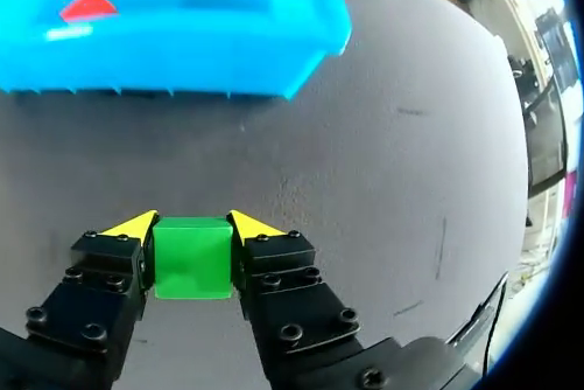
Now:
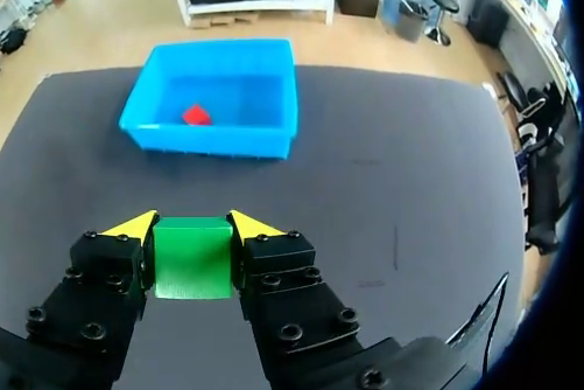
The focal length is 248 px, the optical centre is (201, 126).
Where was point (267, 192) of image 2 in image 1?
[252, 173]
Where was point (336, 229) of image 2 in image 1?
[378, 239]
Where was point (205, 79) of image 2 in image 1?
out of view
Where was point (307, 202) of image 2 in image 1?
[333, 193]
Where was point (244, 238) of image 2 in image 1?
on the gripper
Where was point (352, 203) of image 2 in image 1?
[401, 188]
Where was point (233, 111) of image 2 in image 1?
[169, 0]
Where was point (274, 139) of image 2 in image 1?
[282, 51]
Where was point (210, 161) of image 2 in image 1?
[120, 105]
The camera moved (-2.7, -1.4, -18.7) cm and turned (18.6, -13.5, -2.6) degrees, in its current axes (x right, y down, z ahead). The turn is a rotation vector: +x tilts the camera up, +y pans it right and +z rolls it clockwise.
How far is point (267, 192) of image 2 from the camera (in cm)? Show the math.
Same point in image 1: (252, 173)
Lens distortion: small
Corrected for the turn = (252, 173) rotated by (-18.6, 13.5, 2.6) degrees = (325, 279)
Disparity in y = 279 - 192 = 87 px
Pixels from centre = 279 - 126 = 153 px
Depth = (focal length · move down - pixels from centre · move ahead) / disparity = (248 · (-1.4) - 153 · (-18.7)) / 87 = (-347.2 - (-2861.1)) / 87 = 2513.9 / 87 = 28.9 cm
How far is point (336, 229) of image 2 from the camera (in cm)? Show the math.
Same point in image 1: (378, 239)
Lens distortion: too large to triangulate
Estimated depth ≈ 24.5 cm
